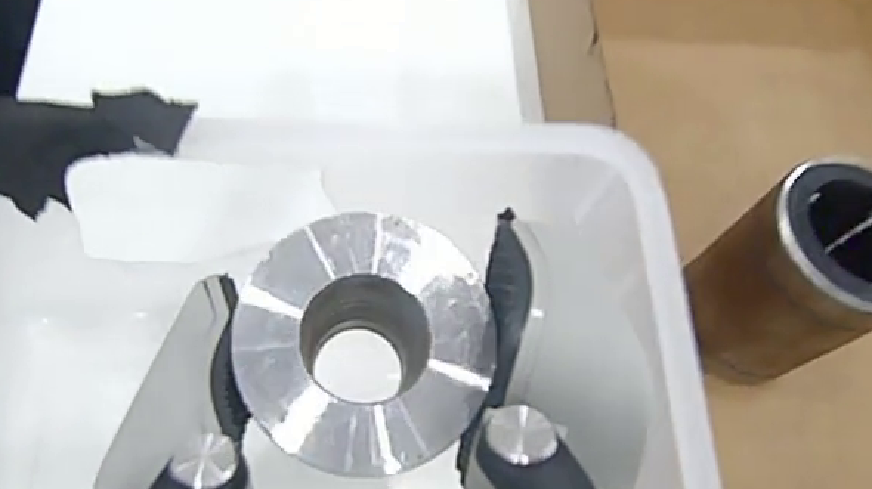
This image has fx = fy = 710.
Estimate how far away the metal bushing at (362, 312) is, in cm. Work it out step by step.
True size ~ 4.2 cm
Opposite edges: (362, 211), (362, 476)
Size in pixels = 476 - 211 = 265 px
Distance = focal length * true size / size in pixels = 710 * 4.2 / 265 = 11.3 cm
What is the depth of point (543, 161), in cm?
17.4
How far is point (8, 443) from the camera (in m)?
0.23
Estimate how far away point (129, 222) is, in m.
0.20
